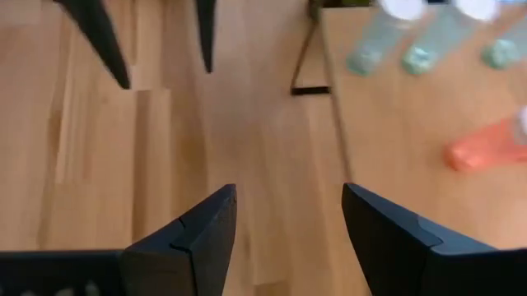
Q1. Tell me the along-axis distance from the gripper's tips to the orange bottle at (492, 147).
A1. 8.7cm.

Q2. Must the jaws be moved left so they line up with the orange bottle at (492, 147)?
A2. no

